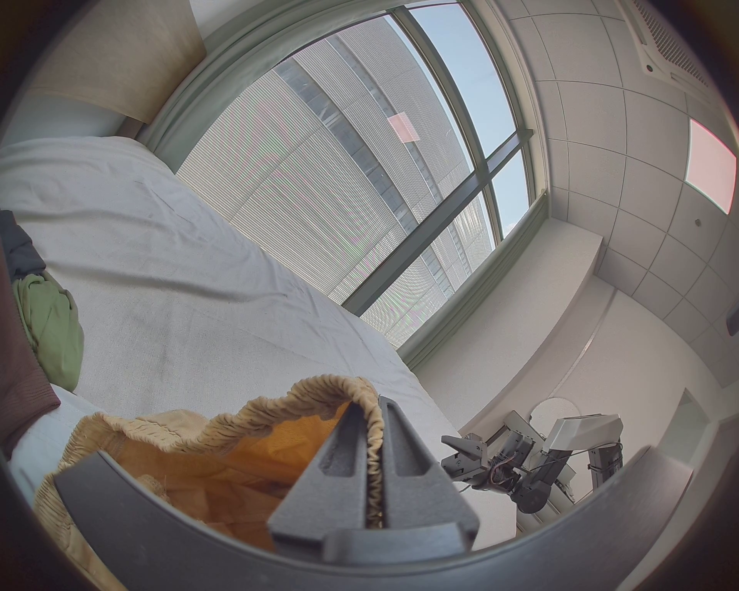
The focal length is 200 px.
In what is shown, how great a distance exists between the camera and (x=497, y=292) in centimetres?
198.8

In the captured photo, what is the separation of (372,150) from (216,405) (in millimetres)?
1344

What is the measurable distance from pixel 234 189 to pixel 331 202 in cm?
54.0

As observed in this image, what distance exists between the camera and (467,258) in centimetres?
182.5

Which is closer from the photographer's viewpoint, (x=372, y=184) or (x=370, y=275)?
(x=372, y=184)

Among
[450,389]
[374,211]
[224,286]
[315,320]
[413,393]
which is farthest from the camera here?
[450,389]

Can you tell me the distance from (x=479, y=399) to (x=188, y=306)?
2100 millimetres

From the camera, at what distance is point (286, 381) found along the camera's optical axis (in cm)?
35.3

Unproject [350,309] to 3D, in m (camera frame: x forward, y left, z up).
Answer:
(1.462, 0.135, -0.095)

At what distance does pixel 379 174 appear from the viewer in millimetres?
1140

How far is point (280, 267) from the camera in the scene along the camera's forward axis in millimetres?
894

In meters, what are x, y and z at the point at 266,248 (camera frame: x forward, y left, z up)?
(1.037, 0.578, 0.273)

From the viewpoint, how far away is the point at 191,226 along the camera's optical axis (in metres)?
0.451

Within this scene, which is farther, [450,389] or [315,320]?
[450,389]

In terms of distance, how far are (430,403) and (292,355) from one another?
0.897 metres

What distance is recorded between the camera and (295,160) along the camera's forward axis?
0.889m

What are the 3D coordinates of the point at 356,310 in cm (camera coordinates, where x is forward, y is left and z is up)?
(143.4, 9.3, -9.9)

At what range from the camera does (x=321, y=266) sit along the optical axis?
1.266 m

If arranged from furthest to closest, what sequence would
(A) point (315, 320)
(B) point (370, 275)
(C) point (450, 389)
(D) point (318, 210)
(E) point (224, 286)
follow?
(C) point (450, 389)
(B) point (370, 275)
(D) point (318, 210)
(A) point (315, 320)
(E) point (224, 286)

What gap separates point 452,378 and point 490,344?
19.96 inches

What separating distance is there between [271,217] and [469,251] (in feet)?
5.628

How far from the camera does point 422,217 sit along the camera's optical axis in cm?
145.9

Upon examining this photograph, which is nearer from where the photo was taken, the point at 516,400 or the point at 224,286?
the point at 224,286
